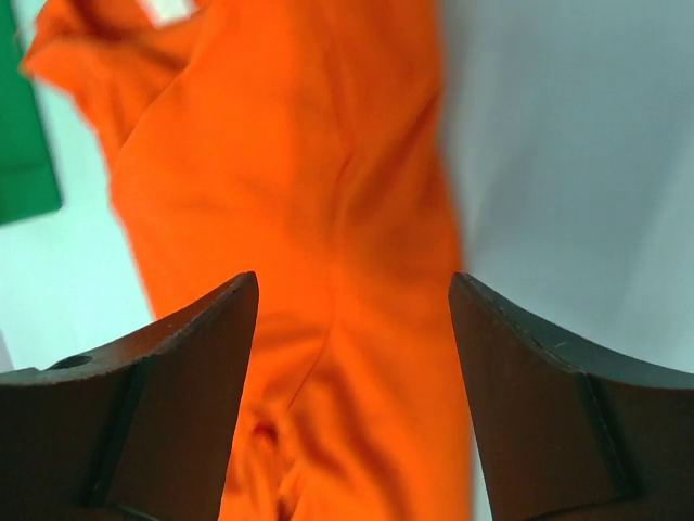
From where the picture was taken, the surface at [211, 490] is about 11 centimeters away.
From where the picture was taken, the surface at [108, 485] is about 6 centimeters away.
From where the picture was taken, the surface at [543, 38] is about 14 centimeters away.
From where the picture was taken, the surface at [647, 47] is about 13 centimeters away.
From where the picture was taken, the surface at [149, 366] is about 7 centimeters away.
